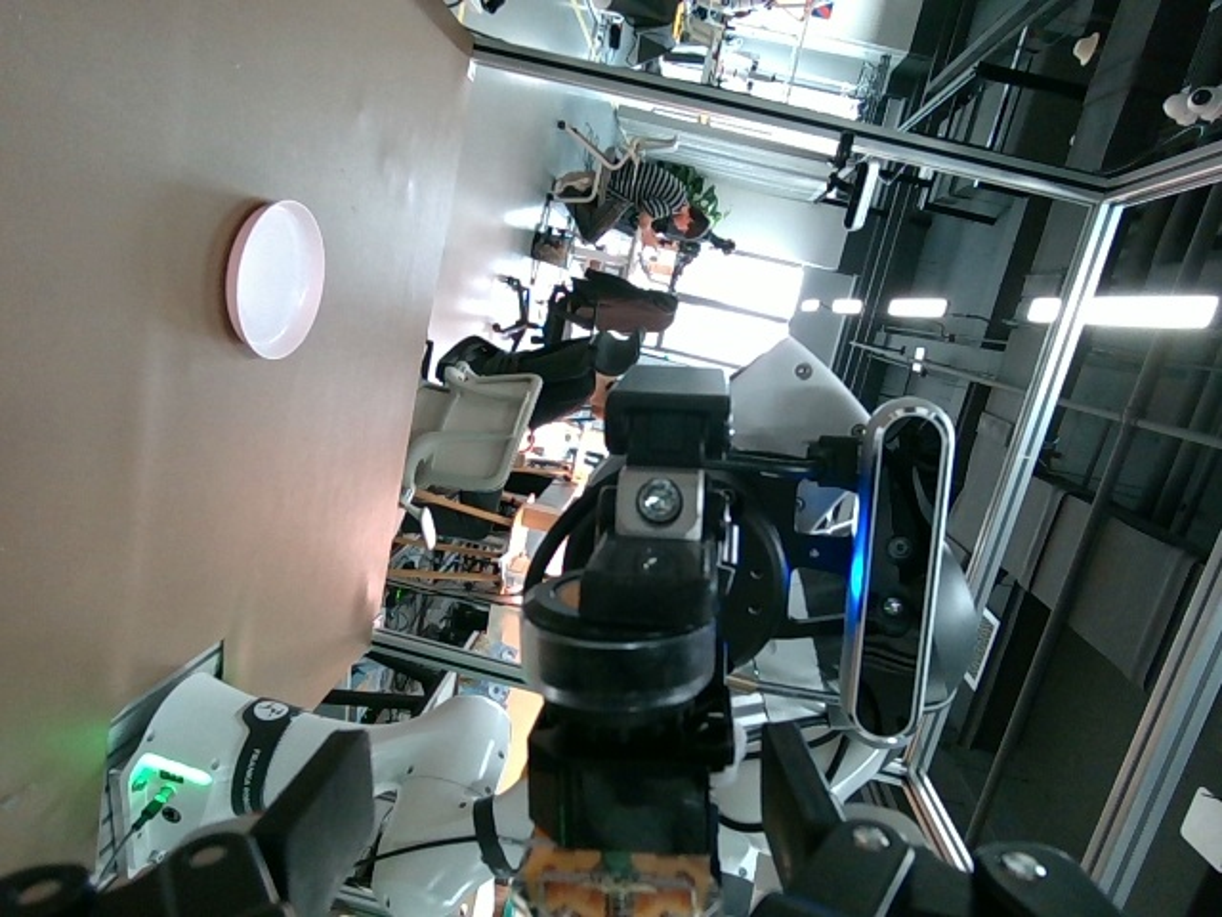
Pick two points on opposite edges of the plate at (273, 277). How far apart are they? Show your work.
True size ≈ 18.2 cm
Edges: (274, 203), (274, 358)
Size in the image = 358 - 203 = 155 px
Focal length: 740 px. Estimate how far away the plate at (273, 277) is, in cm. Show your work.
Depth = focal length * true size / size in the image = 740 * 18.2 / 155 = 86.9 cm
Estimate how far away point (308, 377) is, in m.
1.024
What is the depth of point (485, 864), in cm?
78.1
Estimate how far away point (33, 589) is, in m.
0.624
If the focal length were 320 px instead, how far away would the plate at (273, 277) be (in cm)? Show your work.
Depth = focal length * true size / size in the image = 320 * 18.2 / 155 = 37.6 cm
